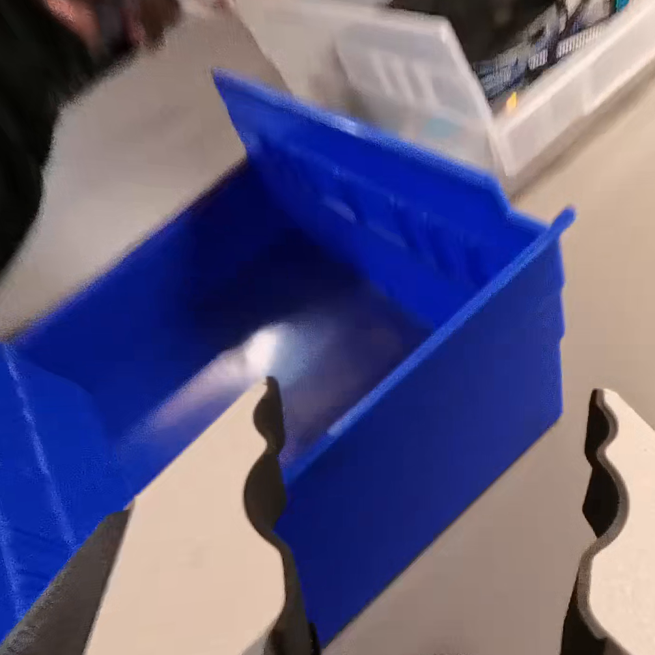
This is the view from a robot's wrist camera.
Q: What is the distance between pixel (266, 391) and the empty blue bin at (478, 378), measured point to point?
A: About 2.8 inches.
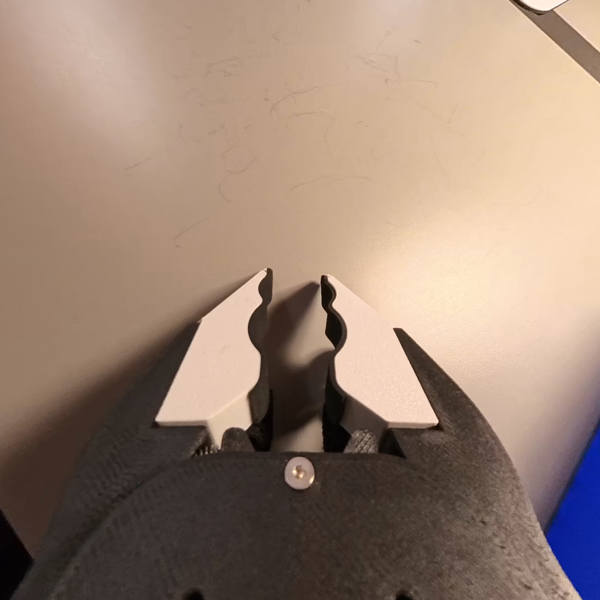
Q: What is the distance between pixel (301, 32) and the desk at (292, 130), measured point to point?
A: About 4.1 inches.
